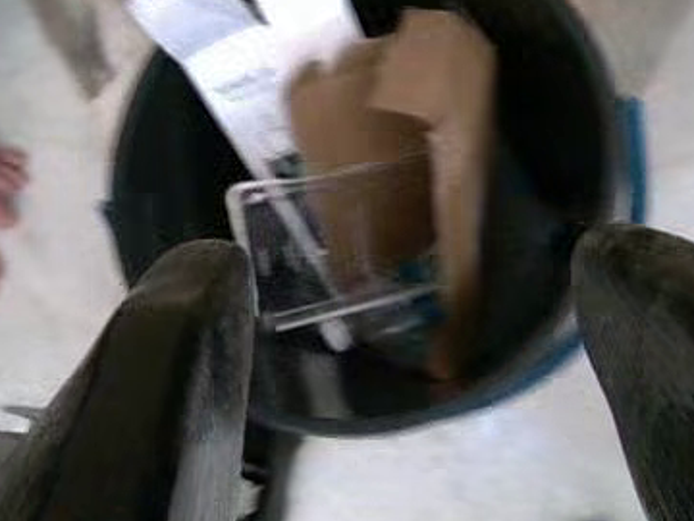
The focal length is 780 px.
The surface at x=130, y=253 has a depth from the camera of 0.463 m.
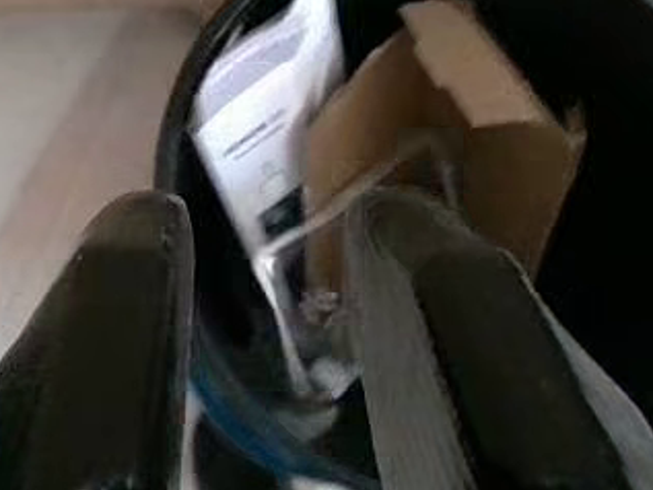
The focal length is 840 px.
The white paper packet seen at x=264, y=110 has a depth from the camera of 0.432 m.
